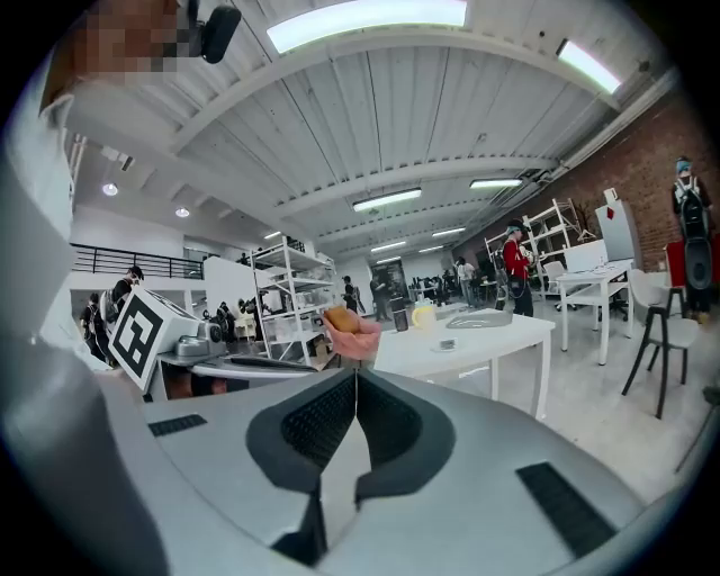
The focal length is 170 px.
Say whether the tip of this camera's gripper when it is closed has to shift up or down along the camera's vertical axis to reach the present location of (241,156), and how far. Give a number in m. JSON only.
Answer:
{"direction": "up", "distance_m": 1.609}

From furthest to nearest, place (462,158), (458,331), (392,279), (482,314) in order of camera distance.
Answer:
(392,279)
(462,158)
(482,314)
(458,331)

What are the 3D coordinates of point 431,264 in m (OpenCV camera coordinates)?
(2.604, -0.771, 5.809)

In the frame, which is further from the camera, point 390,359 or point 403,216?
point 403,216

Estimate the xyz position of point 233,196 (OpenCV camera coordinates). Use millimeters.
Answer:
(-1735, -1249, 1879)

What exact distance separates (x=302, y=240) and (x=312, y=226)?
0.446 meters

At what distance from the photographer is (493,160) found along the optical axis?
2084 millimetres

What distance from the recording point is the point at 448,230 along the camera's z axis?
5.112 metres

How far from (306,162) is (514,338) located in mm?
2713

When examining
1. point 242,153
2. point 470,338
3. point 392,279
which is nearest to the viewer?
point 470,338

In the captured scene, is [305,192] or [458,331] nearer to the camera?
[458,331]

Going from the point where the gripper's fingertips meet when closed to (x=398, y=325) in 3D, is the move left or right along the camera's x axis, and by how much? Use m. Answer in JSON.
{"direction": "right", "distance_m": 0.274}

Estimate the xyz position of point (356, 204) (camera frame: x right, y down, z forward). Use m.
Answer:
(-0.048, -1.401, 2.730)

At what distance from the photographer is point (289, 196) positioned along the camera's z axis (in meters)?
2.594

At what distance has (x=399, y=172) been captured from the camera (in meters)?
2.373

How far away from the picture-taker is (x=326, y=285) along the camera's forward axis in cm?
323.3

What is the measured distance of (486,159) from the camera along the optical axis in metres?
2.106

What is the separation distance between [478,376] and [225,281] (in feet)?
26.805

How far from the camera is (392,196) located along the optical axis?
103.25 inches

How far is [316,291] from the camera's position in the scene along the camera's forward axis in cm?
290.3

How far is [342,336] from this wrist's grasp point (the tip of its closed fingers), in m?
2.253

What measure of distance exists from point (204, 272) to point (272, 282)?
708.8 centimetres

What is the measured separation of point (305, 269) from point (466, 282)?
168.86 inches

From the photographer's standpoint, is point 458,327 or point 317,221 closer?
point 458,327

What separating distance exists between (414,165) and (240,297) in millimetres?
7021

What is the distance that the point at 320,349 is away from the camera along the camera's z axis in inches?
93.15

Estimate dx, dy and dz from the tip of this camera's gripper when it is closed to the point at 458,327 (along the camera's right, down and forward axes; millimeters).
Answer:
(556, 176, 741)
